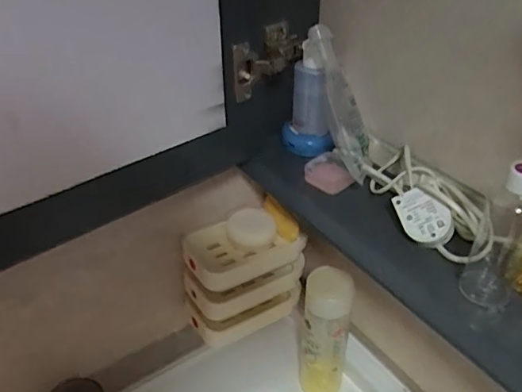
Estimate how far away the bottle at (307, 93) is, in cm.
54.1
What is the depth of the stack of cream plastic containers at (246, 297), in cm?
65.3
